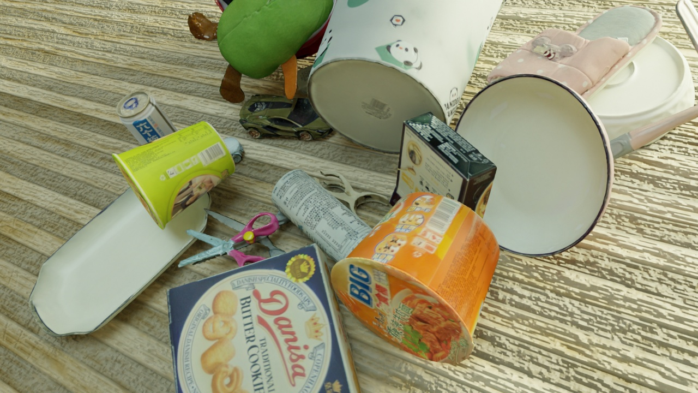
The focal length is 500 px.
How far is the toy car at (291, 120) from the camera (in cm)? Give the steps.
Endpoints: (239, 122), (328, 125)
True size: about 13.6 cm
Size in the image = sqrt((328 - 239)^2 + (125 - 122)^2) = 89 px
Depth = focal length * true size / size in the image = 500 * 13.6 / 89 = 76.4 cm
